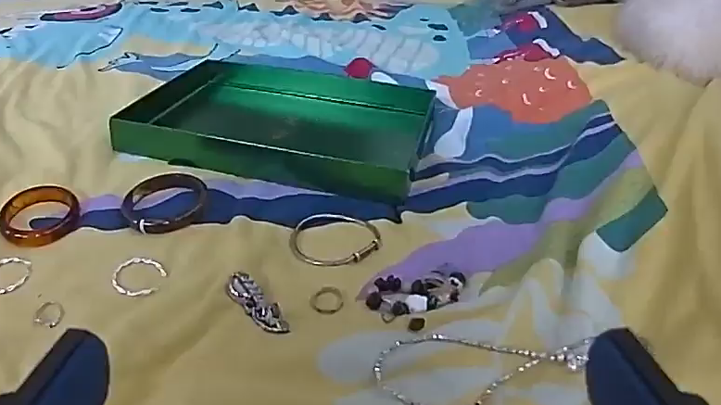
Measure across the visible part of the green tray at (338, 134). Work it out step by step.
Actual size ≈ 31.4 cm
Opposite edges: (134, 102), (419, 148)
Size in the image = sqrt((419 - 134)^2 + (148 - 102)^2) = 289 px
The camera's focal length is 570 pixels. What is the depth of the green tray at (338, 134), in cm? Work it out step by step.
Distance = focal length * actual size / size in the image = 570 * 31.4 / 289 = 61.9 cm
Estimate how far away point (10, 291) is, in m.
0.355
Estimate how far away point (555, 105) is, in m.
0.615
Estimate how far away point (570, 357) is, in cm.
31.3
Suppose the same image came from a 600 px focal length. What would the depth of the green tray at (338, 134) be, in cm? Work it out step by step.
Distance = focal length * actual size / size in the image = 600 * 31.4 / 289 = 65.2 cm
